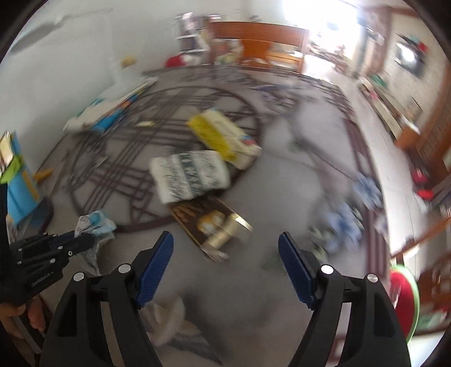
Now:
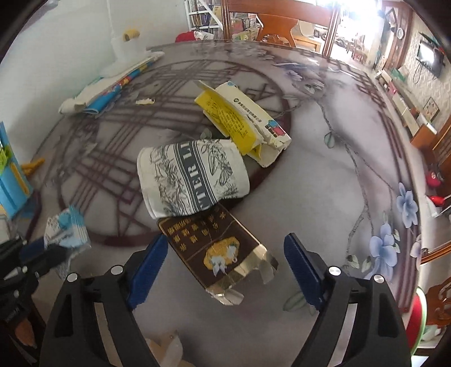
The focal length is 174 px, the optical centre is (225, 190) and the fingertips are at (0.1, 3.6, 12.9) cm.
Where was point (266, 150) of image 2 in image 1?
[241, 157]
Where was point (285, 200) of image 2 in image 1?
[258, 190]
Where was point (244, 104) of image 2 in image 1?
[224, 124]
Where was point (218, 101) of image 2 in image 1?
[204, 123]
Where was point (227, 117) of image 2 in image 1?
[212, 135]
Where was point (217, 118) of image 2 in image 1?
[204, 136]
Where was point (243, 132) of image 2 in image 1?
[224, 145]
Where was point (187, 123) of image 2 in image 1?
[182, 141]
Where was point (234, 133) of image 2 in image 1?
[218, 146]
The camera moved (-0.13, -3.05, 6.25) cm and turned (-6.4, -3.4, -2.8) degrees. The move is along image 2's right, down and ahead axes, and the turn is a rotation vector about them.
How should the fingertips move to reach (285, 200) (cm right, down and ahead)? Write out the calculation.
In image 1: (258, 190)
Lens distortion: small
Corrected for the turn = (258, 190) rotated by (6.4, 3.4, 2.8) degrees = (270, 172)
Shift in y = 172 - 200 = -28 px
Pixels from centre = 172 - 190 = -18 px
Depth = (focal length * move down - pixels from centre * move ahead) / shift = (174 * (-3.05) - (-18) * 6.25) / (-28) = (-530.7 - (-112.5)) / (-28) = -418.2 / (-28) = 14.9 cm
Right of the camera ≈ 5.4 cm
Down from the camera ≈ 0.9 cm
From the fingertips = (right, down, depth) - fingertips = (5.4, 0.9, 14.9) - (0.1, 3.6, 12.9) = (5.3, -2.7, 2.0) cm
Would closing now pinch that exact spot? no
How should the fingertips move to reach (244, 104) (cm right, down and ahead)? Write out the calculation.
In image 1: (224, 124)
Lens distortion: small
Corrected for the turn = (224, 124) rotated by (6.4, 3.4, 2.8) degrees = (238, 101)
Shift in x = 238 - 244 = -6 px, too small to triangulate
Estimated depth ≈ 17.7 cm
Right of the camera ≈ 2.1 cm
Down from the camera ≈ -9.6 cm
From the fingertips = (right, down, depth) - fingertips = (2.1, -9.6, 17.7) - (0.1, 3.6, 12.9) = (2.0, -13.2, 4.8) cm
Would closing now pinch that exact spot? no
